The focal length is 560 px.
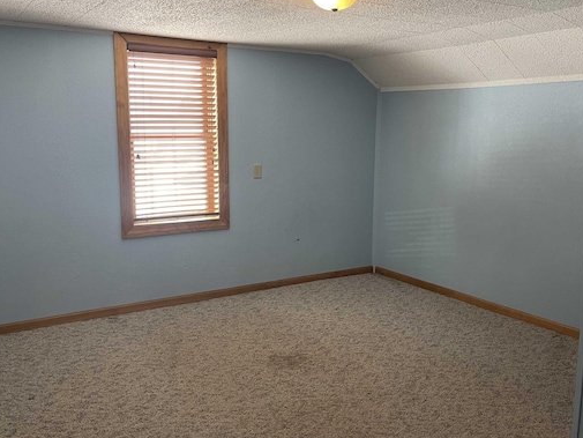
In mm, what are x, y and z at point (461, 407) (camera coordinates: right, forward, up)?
(866, 2880, -960)

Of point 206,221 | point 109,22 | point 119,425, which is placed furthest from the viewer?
point 206,221

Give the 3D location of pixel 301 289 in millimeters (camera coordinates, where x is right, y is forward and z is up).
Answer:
(92, 4929, -617)

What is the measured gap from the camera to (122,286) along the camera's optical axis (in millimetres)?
4256

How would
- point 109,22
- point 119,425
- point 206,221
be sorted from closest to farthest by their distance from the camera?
point 119,425 < point 109,22 < point 206,221

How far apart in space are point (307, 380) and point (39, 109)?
2510 millimetres

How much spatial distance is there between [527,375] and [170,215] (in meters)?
2.75

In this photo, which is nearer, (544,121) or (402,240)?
(544,121)

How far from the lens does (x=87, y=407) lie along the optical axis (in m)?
2.86

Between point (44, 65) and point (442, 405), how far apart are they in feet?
10.7

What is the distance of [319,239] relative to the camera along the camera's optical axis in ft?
16.9

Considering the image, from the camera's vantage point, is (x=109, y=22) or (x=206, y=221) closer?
(x=109, y=22)

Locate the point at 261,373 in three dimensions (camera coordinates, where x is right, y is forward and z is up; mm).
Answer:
(-173, 3253, -892)

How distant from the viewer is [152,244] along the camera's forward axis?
14.2ft

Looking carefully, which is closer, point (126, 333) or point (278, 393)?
point (278, 393)

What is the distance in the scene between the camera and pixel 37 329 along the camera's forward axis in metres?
3.90

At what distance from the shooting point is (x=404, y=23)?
341cm

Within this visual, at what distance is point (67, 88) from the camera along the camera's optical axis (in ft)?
12.6

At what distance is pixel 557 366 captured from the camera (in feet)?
11.0

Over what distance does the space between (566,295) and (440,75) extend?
6.29ft

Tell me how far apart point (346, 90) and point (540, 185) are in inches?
75.8

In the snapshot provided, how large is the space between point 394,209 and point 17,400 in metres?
3.47

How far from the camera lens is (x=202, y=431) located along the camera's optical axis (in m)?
2.65
